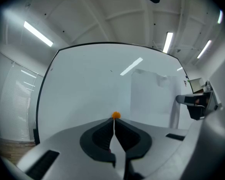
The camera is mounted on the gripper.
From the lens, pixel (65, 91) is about 0.223 m away.
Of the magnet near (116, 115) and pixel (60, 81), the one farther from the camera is pixel (60, 81).
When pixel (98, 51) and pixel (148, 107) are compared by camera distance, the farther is pixel (98, 51).
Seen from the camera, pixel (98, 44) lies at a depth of 0.346 m.
